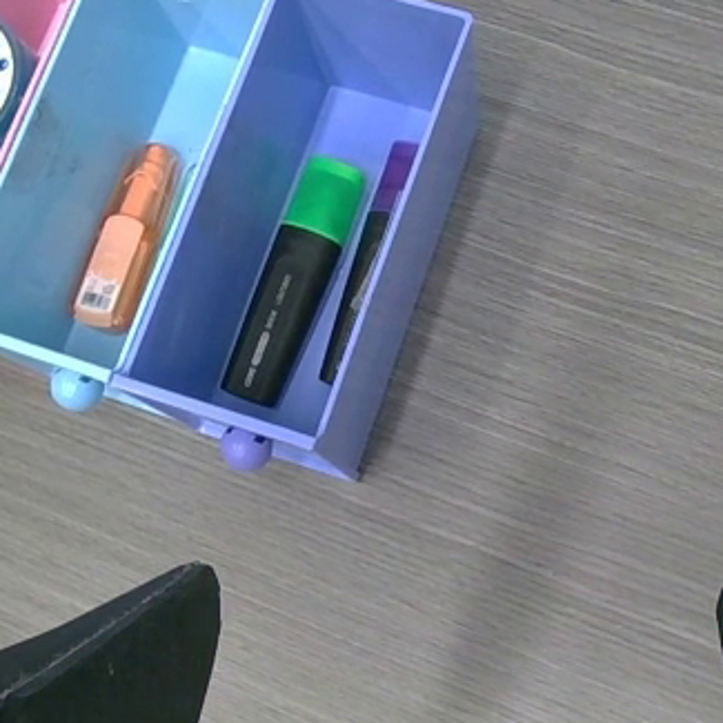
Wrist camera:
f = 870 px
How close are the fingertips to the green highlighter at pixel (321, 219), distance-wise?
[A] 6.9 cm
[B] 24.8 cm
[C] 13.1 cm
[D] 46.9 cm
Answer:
B
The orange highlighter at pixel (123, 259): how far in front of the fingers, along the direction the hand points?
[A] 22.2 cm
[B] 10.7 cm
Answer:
A
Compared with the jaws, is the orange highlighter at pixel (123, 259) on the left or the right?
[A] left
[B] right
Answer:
A
